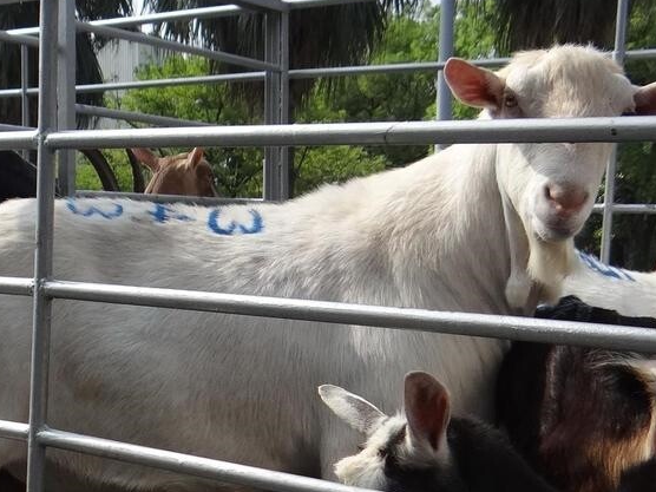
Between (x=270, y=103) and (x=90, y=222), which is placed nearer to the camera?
(x=90, y=222)

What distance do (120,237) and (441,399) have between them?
140cm

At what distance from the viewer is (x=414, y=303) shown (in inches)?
126

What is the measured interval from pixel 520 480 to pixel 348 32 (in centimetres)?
1415

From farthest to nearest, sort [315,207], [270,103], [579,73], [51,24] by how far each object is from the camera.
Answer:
[270,103]
[315,207]
[579,73]
[51,24]

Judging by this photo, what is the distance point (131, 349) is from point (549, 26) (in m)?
12.1

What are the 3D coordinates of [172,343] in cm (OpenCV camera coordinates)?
(-43, 27, 310)

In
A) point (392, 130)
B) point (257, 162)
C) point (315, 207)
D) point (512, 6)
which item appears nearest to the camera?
point (392, 130)

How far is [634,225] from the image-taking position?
2153 centimetres

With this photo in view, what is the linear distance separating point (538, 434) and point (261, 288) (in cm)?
90

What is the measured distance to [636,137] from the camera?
165cm

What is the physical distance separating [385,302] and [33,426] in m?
1.33

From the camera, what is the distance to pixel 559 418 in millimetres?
3275

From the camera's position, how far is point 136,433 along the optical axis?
10.2 ft

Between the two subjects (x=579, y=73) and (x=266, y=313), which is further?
(x=579, y=73)

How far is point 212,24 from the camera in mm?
14368

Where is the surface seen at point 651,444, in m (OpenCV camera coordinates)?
(0.90, 0.56, 3.25)

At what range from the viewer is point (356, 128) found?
70.8 inches

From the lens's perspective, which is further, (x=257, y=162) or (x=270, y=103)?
(x=257, y=162)

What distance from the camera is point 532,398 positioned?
3272mm

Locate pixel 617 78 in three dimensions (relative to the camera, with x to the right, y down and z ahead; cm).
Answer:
(71, -41, 298)

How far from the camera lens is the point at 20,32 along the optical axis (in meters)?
4.93

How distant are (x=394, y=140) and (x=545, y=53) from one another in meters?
1.43
